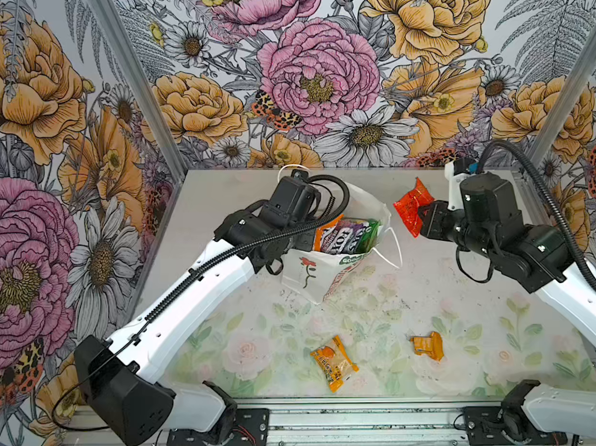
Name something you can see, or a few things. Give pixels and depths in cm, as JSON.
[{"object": "green Fox's lemon candy bag", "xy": [368, 239], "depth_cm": 83.4}, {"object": "small orange yellow snack packet", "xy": [336, 365], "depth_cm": 81.6}, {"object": "small orange candy packet", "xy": [431, 345], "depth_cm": 85.4}, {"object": "aluminium front rail frame", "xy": [297, 424], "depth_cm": 77.1}]
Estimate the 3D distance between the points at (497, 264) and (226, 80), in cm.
84.0
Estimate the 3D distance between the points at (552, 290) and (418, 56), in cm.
71.8
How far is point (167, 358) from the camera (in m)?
0.43
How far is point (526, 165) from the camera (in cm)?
44.9
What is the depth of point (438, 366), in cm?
83.9
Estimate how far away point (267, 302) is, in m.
0.93
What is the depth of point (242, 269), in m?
0.48
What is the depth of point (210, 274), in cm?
46.7
